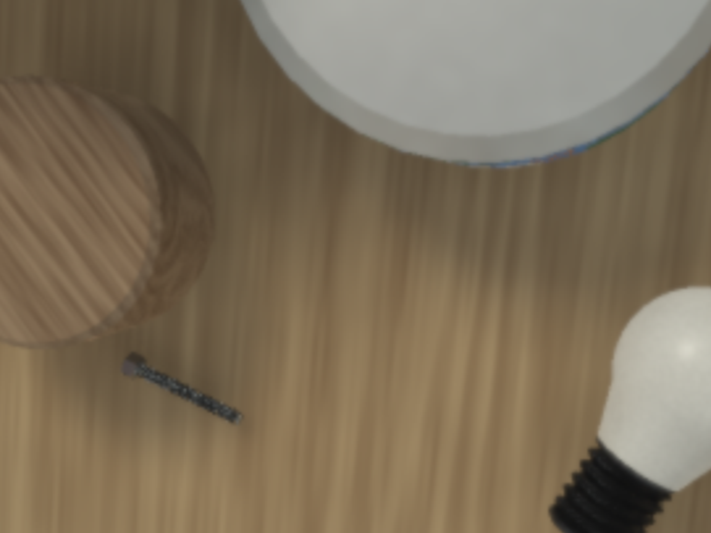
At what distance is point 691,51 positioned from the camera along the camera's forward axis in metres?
0.141

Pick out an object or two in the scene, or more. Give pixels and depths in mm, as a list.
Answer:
- bolt [177,387]: 196 mm
- bulb [672,413]: 150 mm

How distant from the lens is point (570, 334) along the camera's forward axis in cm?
18.1

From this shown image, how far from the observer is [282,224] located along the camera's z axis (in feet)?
0.632

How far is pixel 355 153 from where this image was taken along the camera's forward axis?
0.188 meters

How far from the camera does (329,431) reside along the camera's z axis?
19.4 cm
